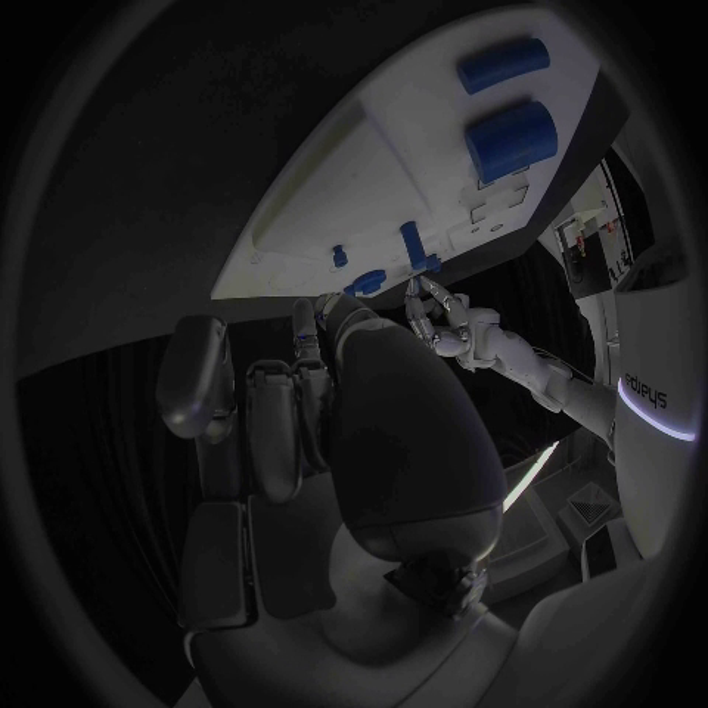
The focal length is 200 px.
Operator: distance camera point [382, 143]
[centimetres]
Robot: 7.9 centimetres
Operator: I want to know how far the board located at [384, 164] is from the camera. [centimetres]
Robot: 9.3 centimetres
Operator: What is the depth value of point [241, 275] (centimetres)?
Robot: 17.3 centimetres
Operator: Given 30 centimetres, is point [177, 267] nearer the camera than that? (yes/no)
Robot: yes
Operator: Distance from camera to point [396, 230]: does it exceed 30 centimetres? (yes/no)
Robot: no
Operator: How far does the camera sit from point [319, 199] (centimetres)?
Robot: 10.5 centimetres
